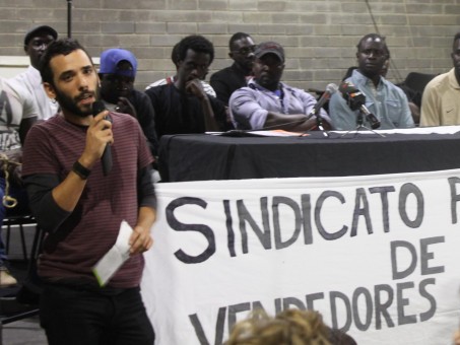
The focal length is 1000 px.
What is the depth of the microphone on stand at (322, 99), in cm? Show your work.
Edges: (334, 83), (313, 115)
True span ≈ 20.7 cm
Apparent span = √((334 - 313)² + (115 - 83)²) = 38 px
Distance = focal length · true span / apparent span = 1000 · 20.7 / 38 = 544.7 cm
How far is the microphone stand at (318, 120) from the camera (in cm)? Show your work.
Edges: (316, 107), (325, 137)
True span ≈ 17.2 cm
Apparent span = √((325 - 316)² + (137 - 107)²) = 31 px
Distance = focal length · true span / apparent span = 1000 · 17.2 / 31 = 554.8 cm
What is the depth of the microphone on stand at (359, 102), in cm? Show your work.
Edges: (344, 81), (374, 129)
True span ≈ 31.1 cm
Apparent span = √((374 - 344)² + (129 - 81)²) = 57 px
Distance = focal length · true span / apparent span = 1000 · 31.1 / 57 = 545.6 cm
